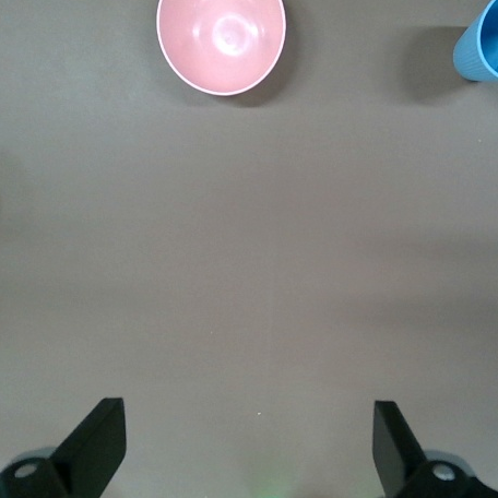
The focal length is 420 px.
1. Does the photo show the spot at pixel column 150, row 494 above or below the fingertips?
below
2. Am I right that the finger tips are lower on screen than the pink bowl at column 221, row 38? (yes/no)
yes
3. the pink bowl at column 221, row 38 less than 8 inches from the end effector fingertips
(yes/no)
no
